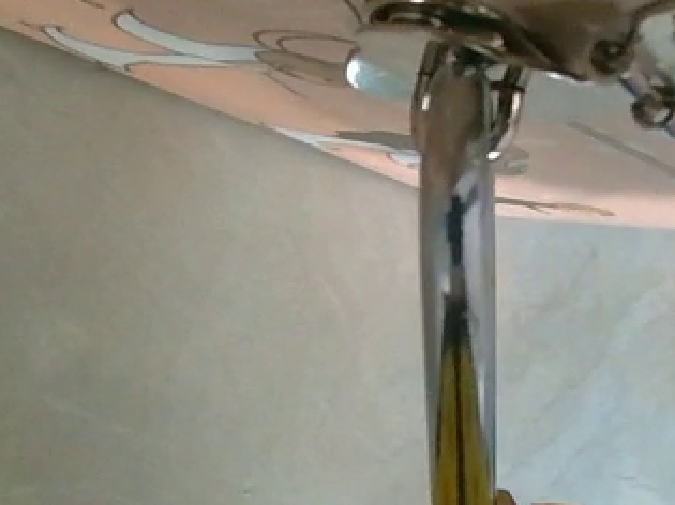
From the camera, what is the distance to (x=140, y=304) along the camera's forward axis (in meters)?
0.118

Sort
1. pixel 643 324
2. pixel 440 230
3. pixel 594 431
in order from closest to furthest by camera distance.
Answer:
pixel 440 230 → pixel 594 431 → pixel 643 324

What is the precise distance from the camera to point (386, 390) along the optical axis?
0.168 metres

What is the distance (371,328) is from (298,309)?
0.022 meters

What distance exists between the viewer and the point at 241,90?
110 millimetres

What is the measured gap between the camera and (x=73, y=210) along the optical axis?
108 millimetres

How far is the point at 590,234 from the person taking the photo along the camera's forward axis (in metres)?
0.251

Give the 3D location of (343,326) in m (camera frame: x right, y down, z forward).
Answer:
(0.001, 0.013, 0.155)

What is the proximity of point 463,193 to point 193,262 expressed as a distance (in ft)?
0.215

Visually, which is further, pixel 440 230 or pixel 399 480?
pixel 399 480

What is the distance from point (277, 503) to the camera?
0.145 metres

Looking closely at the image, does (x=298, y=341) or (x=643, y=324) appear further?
(x=643, y=324)

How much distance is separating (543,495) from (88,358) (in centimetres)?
16.7

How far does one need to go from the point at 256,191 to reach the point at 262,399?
0.111 ft

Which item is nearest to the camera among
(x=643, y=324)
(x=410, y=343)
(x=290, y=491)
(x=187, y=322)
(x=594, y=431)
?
(x=187, y=322)

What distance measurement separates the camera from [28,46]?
101mm

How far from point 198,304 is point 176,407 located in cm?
1.5

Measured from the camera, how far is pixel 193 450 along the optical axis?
0.128 metres

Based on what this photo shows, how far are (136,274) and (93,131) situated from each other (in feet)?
0.065

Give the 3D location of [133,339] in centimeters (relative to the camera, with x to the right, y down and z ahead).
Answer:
(-2.7, 1.2, 11.8)

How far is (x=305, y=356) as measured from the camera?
0.147 meters

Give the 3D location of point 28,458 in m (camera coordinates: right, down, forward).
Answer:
(-0.037, 0.025, 0.107)

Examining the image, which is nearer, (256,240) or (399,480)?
(256,240)
